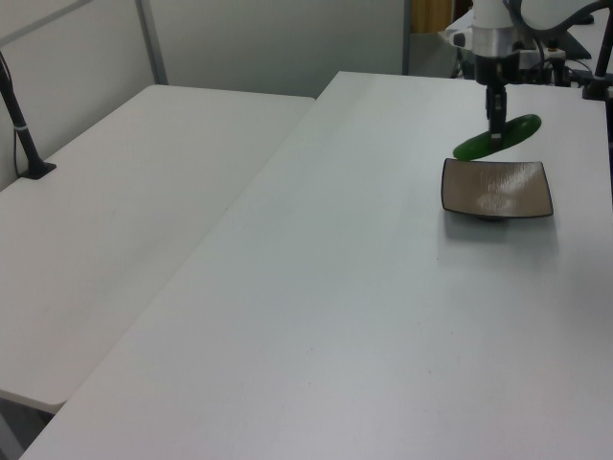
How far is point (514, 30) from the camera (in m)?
0.97
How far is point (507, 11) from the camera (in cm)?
95.5
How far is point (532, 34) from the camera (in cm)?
87.9
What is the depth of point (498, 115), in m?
1.03
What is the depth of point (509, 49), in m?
0.99
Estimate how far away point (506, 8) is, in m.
0.95
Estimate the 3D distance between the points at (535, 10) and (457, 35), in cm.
21.6
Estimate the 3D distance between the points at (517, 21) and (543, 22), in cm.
4.0
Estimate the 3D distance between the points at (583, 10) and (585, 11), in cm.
0.4
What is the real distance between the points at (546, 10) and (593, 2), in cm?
6.2
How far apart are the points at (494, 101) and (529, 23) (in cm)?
19.8
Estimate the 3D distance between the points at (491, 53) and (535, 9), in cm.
15.2
